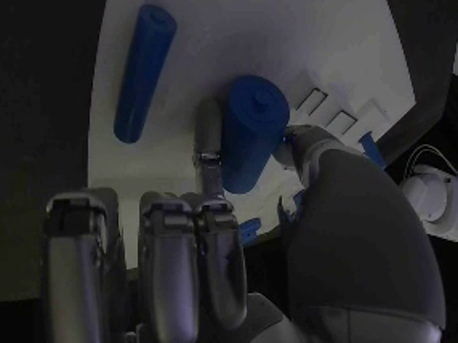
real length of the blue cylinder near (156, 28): 5.0 centimeters
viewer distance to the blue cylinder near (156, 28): 6.1 centimeters
